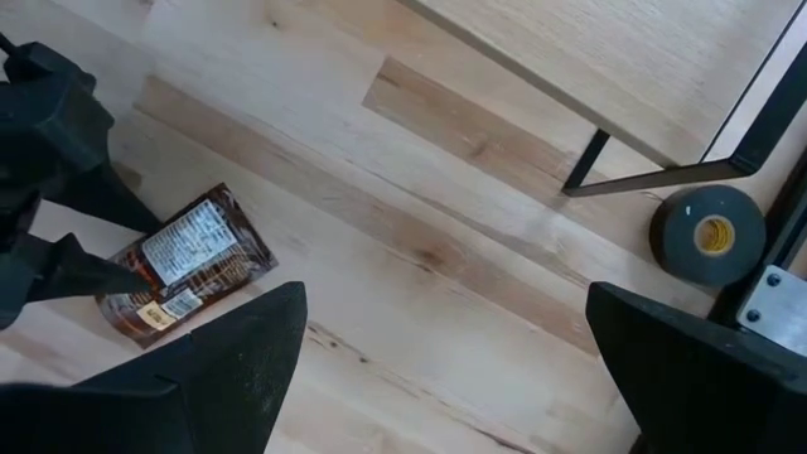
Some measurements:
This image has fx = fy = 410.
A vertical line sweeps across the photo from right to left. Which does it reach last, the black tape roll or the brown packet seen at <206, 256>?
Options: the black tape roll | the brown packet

the brown packet

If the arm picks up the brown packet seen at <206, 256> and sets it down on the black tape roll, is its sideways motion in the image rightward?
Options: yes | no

yes

